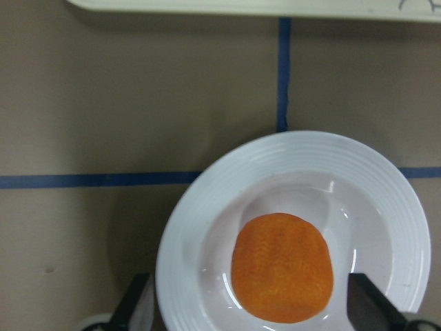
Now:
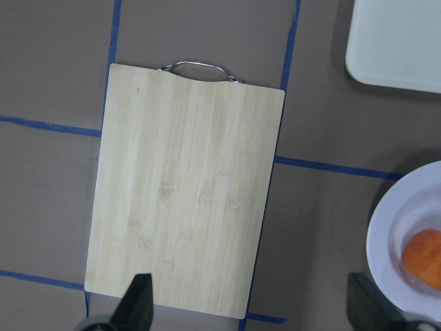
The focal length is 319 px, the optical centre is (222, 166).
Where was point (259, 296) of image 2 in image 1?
out of view
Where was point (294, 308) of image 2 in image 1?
out of view
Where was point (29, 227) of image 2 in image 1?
out of view
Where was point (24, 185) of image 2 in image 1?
out of view
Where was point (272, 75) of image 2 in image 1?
out of view
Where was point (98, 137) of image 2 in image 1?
out of view
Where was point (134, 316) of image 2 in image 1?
on the gripper
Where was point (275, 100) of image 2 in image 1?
out of view
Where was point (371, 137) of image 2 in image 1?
[142, 114]
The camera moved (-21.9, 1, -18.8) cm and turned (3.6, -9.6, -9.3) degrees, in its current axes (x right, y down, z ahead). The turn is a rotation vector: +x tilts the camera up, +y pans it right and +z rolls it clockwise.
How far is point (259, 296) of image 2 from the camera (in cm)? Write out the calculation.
Match in image 1: out of view, so can't triangulate
Depth ≈ 47.6 cm
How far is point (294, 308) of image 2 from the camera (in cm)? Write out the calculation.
Match in image 1: out of view, so can't triangulate
Depth ≈ 47.6 cm
